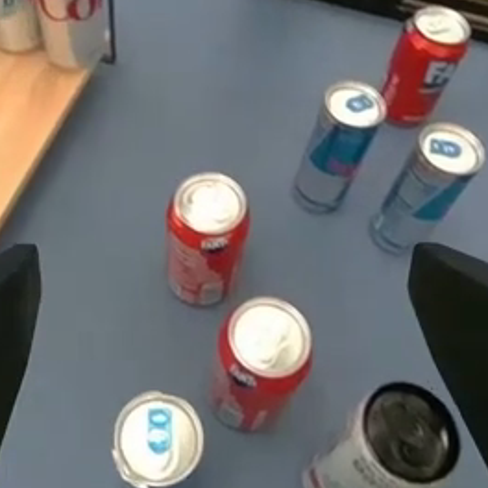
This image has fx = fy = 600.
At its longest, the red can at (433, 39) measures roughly 13.3 cm.
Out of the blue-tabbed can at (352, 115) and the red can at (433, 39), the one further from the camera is the red can.
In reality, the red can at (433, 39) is 6.2 cm wide.
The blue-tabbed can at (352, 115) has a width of 4.8 cm.
